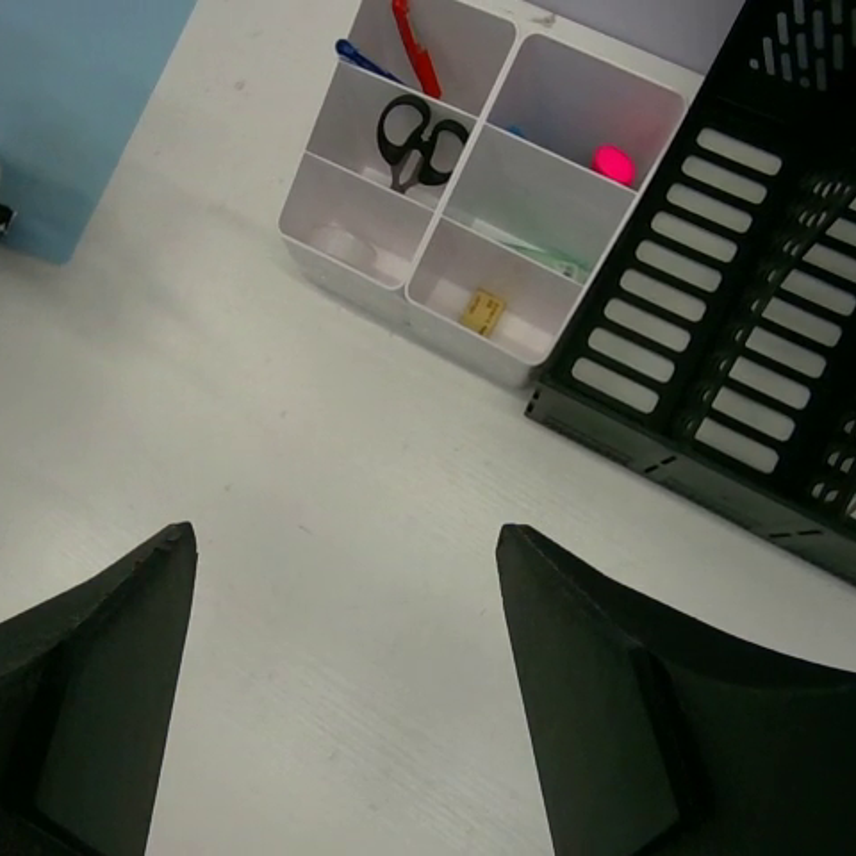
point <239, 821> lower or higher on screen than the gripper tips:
lower
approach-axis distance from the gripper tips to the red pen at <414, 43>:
0.36 m
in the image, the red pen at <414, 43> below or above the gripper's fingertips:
above
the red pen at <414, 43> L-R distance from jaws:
0.04 m to the right
